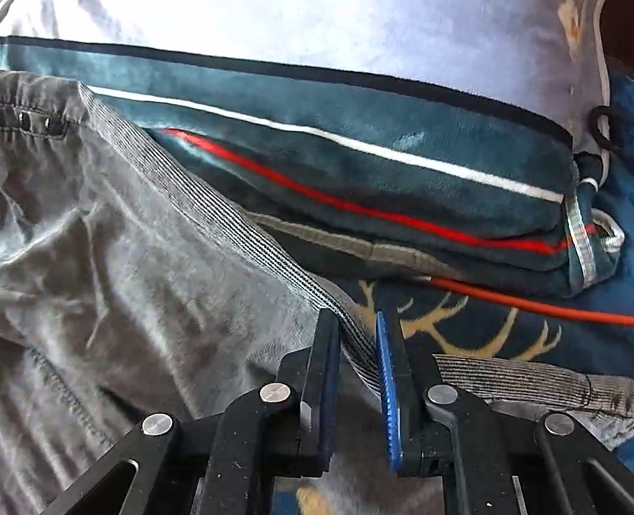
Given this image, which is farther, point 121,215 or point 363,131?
point 363,131

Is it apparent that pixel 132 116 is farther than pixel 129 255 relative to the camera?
Yes

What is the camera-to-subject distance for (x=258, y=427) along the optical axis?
7.0 centimetres

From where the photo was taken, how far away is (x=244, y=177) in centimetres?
27.2

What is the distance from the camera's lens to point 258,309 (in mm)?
164

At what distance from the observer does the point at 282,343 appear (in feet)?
0.516

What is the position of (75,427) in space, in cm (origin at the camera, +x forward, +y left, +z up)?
(17.0, 13.9, -10.0)

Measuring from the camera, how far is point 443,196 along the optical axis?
0.768 ft

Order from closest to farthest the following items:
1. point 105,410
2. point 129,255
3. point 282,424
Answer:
point 282,424, point 105,410, point 129,255

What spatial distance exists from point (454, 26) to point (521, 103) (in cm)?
7.0

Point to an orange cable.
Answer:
[574, 313]

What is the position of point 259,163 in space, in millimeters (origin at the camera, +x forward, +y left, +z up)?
(268, 42, 67)

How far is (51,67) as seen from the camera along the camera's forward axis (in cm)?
30.3

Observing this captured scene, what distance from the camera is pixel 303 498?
0.455 feet

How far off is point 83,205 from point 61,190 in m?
0.031

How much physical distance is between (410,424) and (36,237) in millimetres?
269

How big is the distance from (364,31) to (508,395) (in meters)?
0.237

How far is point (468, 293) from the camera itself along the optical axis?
0.230 meters

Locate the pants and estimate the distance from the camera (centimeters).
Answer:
(77,273), 20.5 centimeters
